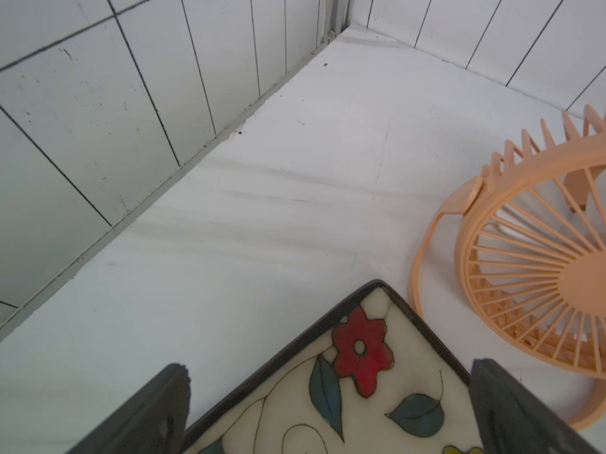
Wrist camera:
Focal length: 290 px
The orange desk fan: lateral and vertical shift needed to align the TCP, in inches? Use signs: + is right and up.
[4.8, 0.7]
what depth is the orange desk fan at
Report lengths in inches.
5.0
